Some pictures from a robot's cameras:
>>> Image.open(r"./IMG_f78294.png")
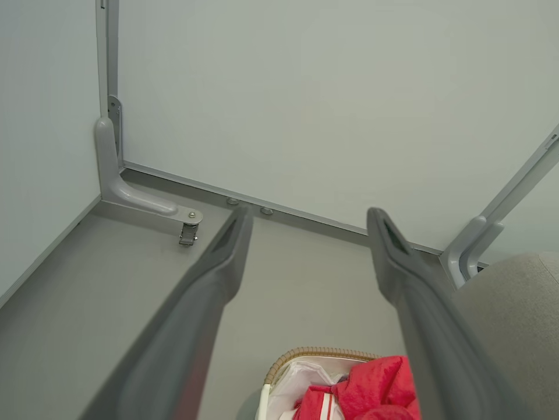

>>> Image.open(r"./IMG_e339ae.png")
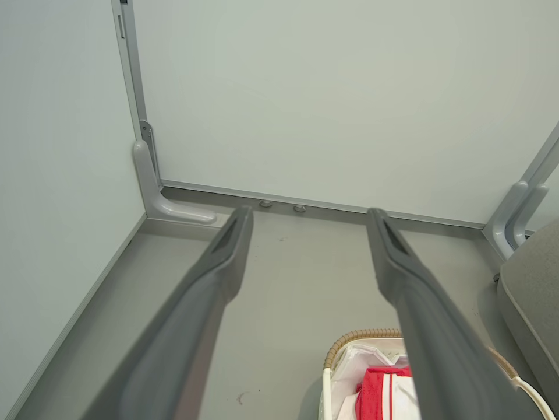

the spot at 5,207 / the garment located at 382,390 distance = 20.9in
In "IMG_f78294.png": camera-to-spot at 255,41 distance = 22.5in
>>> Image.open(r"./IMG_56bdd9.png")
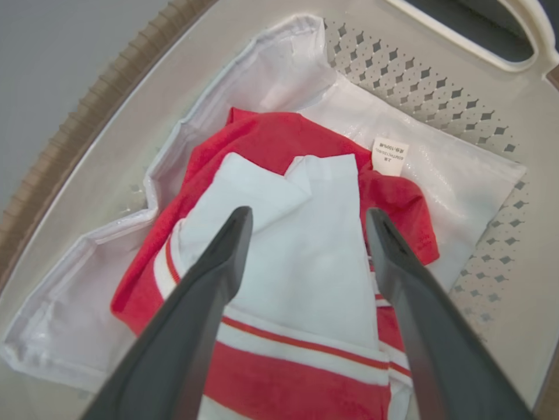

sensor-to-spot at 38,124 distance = 10.4in
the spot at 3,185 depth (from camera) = 9.4in
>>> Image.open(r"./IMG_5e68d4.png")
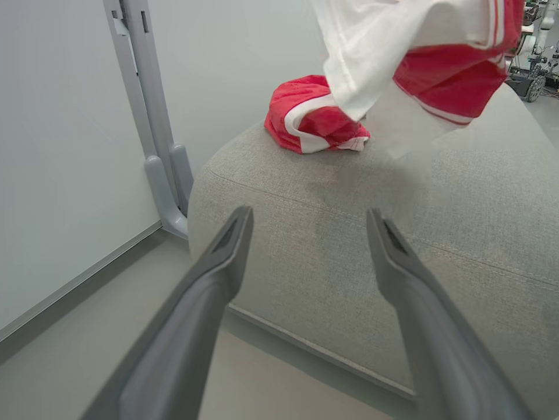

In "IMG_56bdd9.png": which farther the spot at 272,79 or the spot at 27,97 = the spot at 27,97
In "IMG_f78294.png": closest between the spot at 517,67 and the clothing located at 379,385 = the clothing located at 379,385
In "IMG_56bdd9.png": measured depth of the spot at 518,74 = 6.0in
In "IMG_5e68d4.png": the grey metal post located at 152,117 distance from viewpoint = 23.7in
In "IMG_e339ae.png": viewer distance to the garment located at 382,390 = 14.3in
